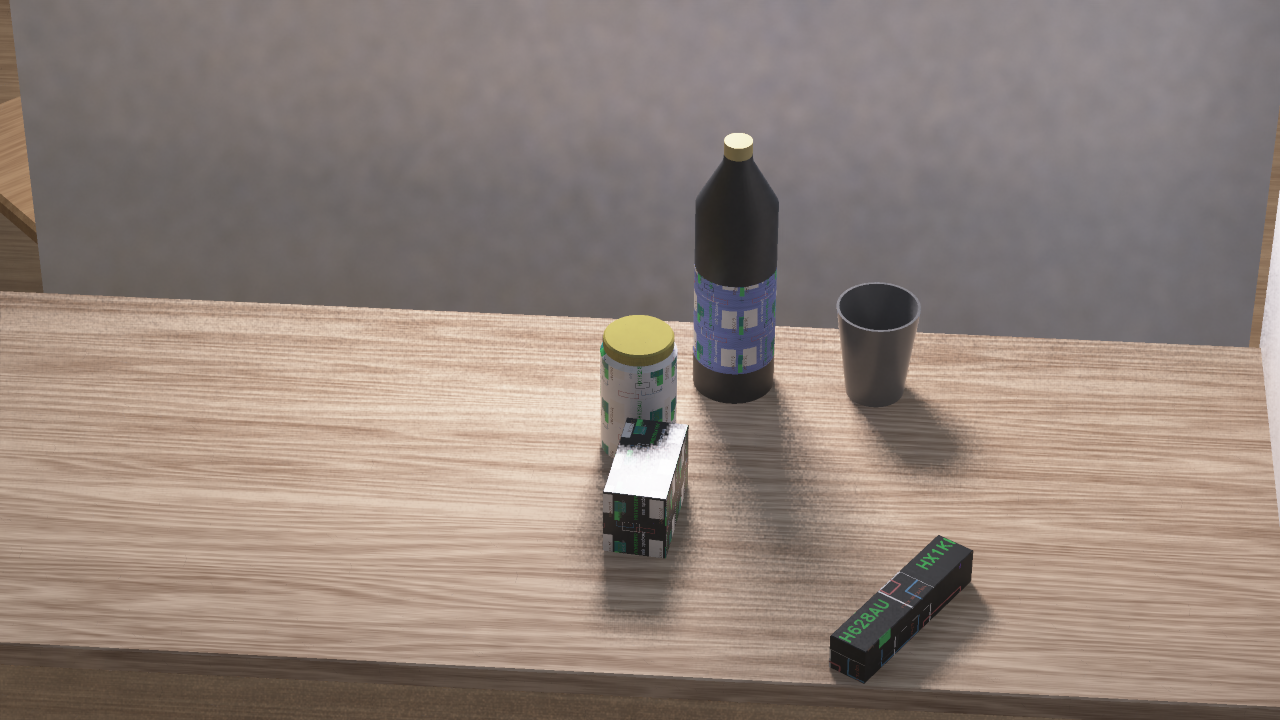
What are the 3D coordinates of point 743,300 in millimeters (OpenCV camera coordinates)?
(109, -63, 3866)

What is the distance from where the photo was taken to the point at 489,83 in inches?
164.92

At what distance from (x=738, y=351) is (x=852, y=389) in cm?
13.5

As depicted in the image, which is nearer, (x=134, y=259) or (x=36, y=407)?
(x=36, y=407)

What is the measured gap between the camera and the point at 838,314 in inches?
153.36

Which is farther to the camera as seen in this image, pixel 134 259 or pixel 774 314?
pixel 134 259

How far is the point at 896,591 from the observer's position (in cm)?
363.5

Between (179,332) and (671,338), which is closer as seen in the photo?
(671,338)

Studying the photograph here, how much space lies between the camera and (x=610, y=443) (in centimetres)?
385.3

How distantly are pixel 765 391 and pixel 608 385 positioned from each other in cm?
22.5

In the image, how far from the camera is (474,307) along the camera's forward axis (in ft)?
14.38

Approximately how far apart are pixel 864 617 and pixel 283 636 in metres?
0.58

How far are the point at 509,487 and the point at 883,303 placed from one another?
0.46 m

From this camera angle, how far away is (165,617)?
3.66m

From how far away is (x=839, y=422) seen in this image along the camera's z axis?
3.92 metres

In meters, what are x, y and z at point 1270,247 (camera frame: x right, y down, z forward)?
(0.925, -0.165, 5.361)

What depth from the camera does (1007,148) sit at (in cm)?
419.1
